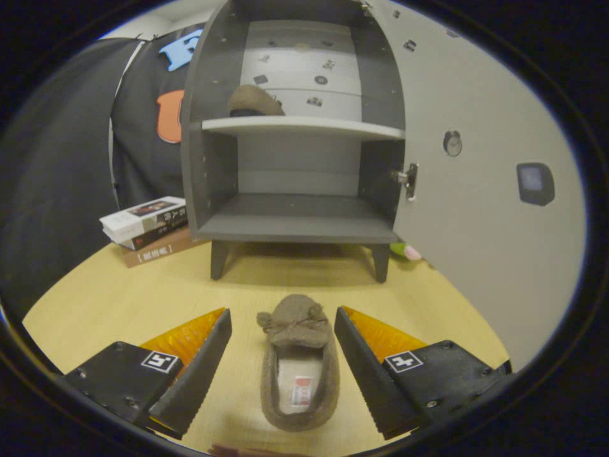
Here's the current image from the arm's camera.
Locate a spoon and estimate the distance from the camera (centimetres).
not in view
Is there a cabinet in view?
yes
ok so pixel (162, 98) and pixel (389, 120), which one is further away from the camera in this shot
pixel (162, 98)
